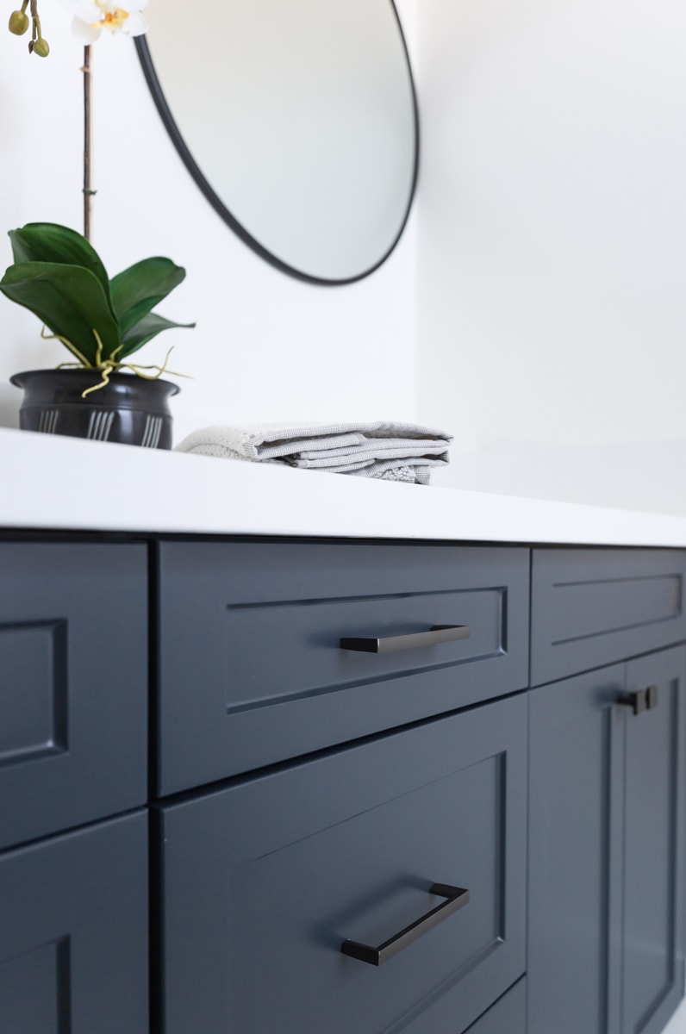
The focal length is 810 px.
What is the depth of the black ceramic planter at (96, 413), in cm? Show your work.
Edge pixels: (10, 382), (169, 403)
True size ≈ 14.8 cm
Apparent size = √((169 − 10)² + (403 − 382)²) = 160 px
Depth = focal length × true size ÷ apparent size = 810 × 14.8 ÷ 160 = 74.9 cm
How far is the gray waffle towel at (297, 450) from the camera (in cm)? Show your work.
Edge pixels: (196, 431), (446, 462)
True size ≈ 25.1 cm
Apparent size = √((446 − 196)² + (462 − 431)²) = 252 px
Depth = focal length × true size ÷ apparent size = 810 × 25.1 ÷ 252 = 80.7 cm
